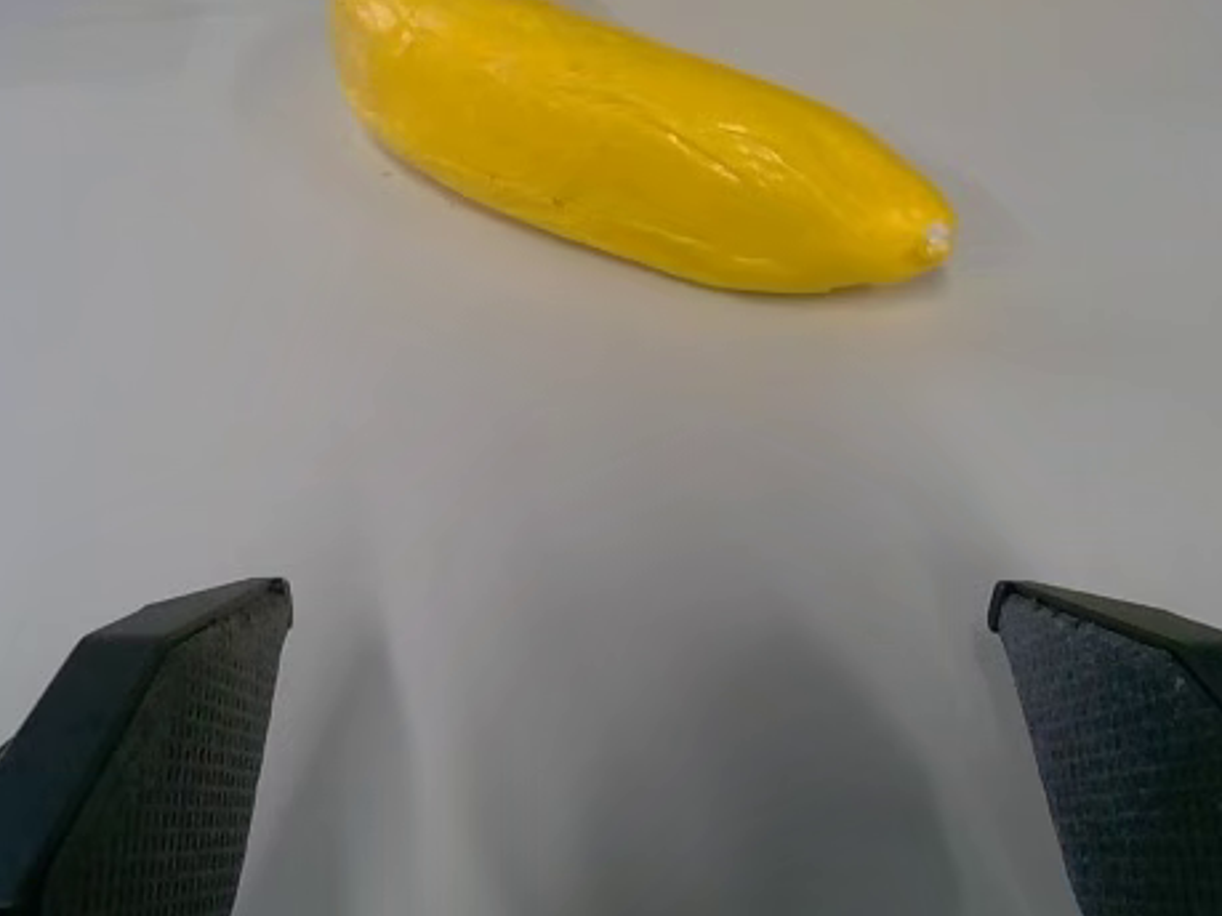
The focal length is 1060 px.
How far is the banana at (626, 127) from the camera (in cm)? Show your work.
Physical size ≈ 3.3 cm
Opposite edges: (559, 235), (675, 50)
Size in pixels = sqrt((675 - 559)^2 + (235 - 50)^2) = 218 px
Depth = focal length * physical size / size in pixels = 1060 * 3.3 / 218 = 16.0 cm
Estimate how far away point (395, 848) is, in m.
0.107
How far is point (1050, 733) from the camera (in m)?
0.090
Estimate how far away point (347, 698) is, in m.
0.120
